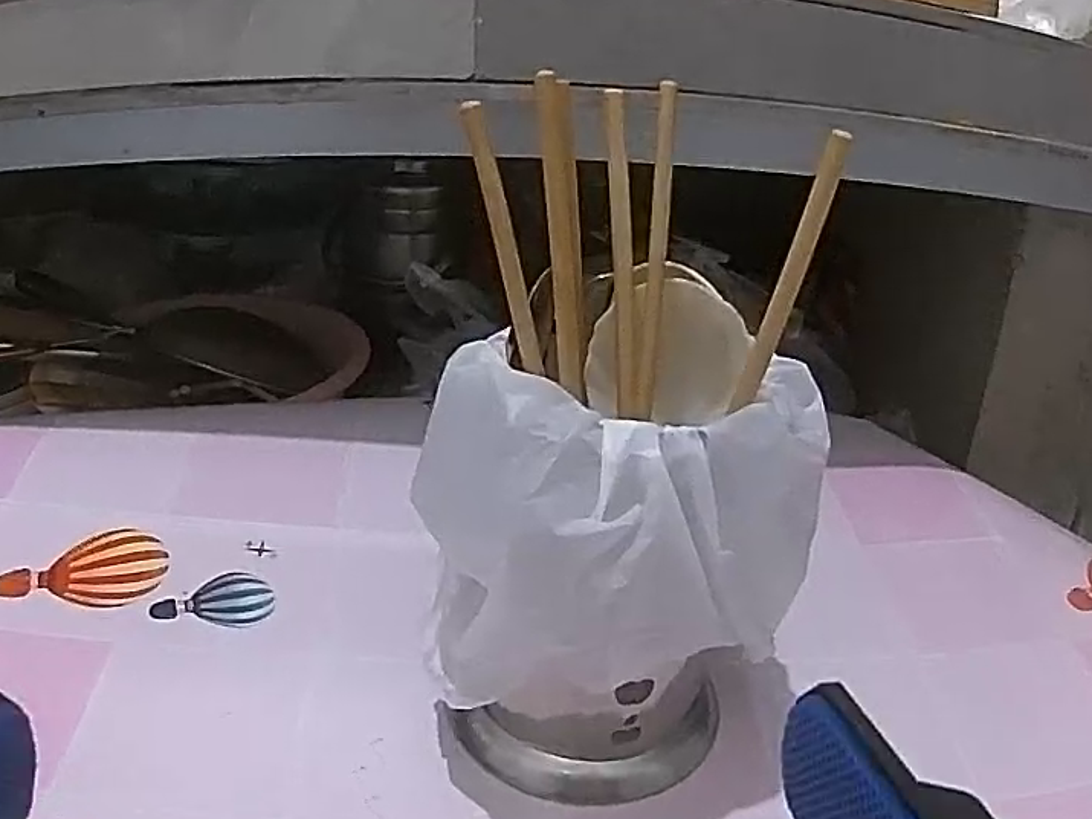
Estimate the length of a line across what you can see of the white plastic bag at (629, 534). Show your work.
True span ≈ 13.4 cm
Endpoints: (422, 516), (809, 550)
Span in pixels = √((809 − 422)² + (550 − 516)²) = 388 px
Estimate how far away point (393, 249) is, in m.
0.950
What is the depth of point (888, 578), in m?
0.475
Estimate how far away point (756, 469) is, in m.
0.285
